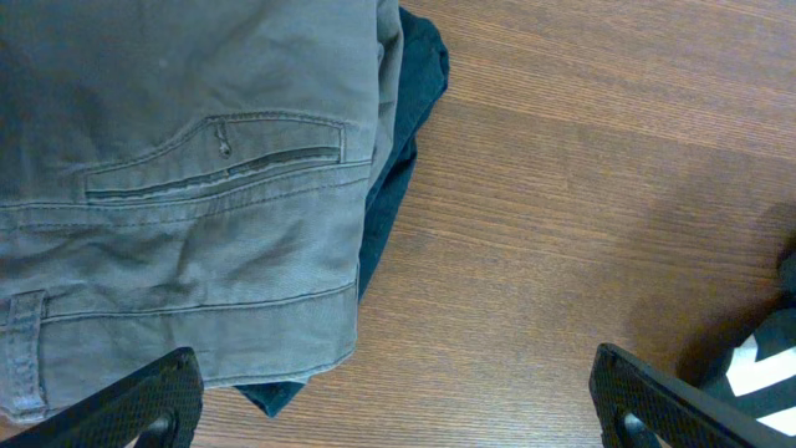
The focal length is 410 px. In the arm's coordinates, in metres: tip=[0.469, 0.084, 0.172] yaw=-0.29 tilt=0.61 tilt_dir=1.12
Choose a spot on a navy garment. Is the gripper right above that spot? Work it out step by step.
Navy garment: pixel (424, 64)
Going straight down, the gripper lands at: (367, 312)
Offset right in the picture ≈ 0.031 m
Offset up in the picture ≈ 0.155 m
Picture right, in the arm's axes = (cos(yaw), sin(yaw)) = (cos(-0.29), sin(-0.29)) = (0.958, -0.286)
Picture up, in the arm's axes = (-sin(yaw), cos(yaw)) = (0.286, 0.958)
Move = offset right × picture right + offset up × picture up = 0.031 × (0.958, -0.286) + 0.155 × (0.286, 0.958) = (0.074, 0.140) m
New position = tip + move = (0.469, 0.084) + (0.074, 0.140) = (0.543, 0.224) m
Length of the move = √(0.074² + 0.140²) = 0.158 m
Lined up (within 0.02 m)? 0.158 ≥ 0.02, so no
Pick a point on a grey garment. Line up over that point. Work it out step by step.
Grey garment: pixel (197, 112)
Going straight down, the gripper lands at: (367, 312)
Offset right in the picture ≈ -0.085 m
Offset up in the picture ≈ 0.098 m
Picture right, in the arm's axes = (cos(yaw), sin(yaw)) = (cos(-0.29), sin(-0.29)) = (0.958, -0.286)
Picture up, in the arm's axes = (-sin(yaw), cos(yaw)) = (0.286, 0.958)
Move = offset right × picture right + offset up × picture up = -0.085 × (0.958, -0.286) + 0.098 × (0.286, 0.958) = (-0.053, 0.118) m
New position = tip + move = (0.469, 0.084) + (-0.053, 0.118) = (0.416, 0.202) m
Length of the move = √((-0.053)² + 0.118²) = 0.129 m
Already lined up (within 0.02 m)? 0.129 ≥ 0.02, so no
